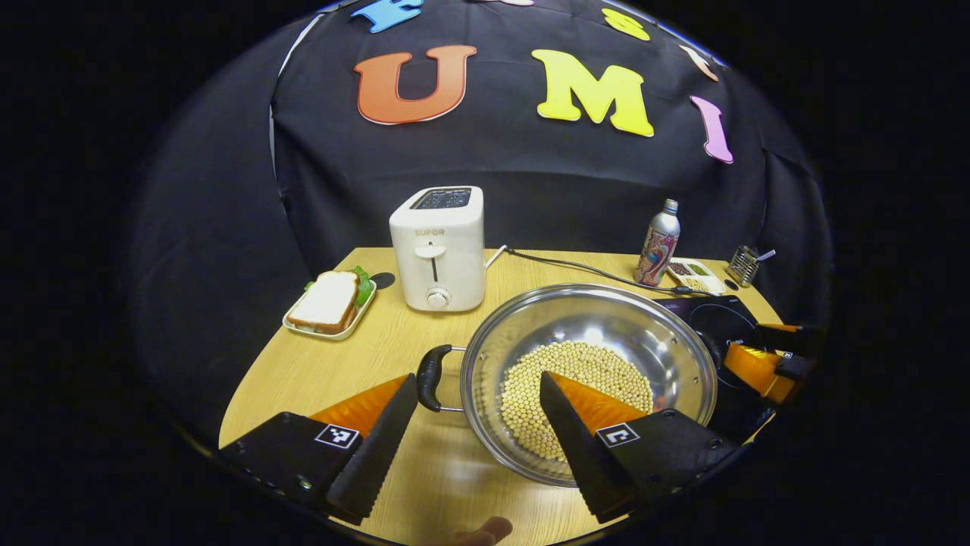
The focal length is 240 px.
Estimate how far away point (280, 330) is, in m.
0.275
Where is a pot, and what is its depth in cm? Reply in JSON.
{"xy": [601, 315], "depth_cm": 26.4}
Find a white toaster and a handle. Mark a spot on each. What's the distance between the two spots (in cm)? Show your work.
White toaster: at (436, 222), depth ≈ 26.1 cm
Handle: at (433, 403), depth ≈ 14.9 cm
Gap across the image ≈ 17.2 cm
Depth gap = 26.1 - 14.9 = 11.2 cm
Straight-line distance = √(gap across the image² + depth gap²) = √(17.2² + 11.2²) = 20.5 cm
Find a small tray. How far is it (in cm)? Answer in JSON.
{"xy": [291, 327], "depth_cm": 26.5}
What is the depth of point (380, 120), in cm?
41.6
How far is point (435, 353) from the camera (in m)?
0.191
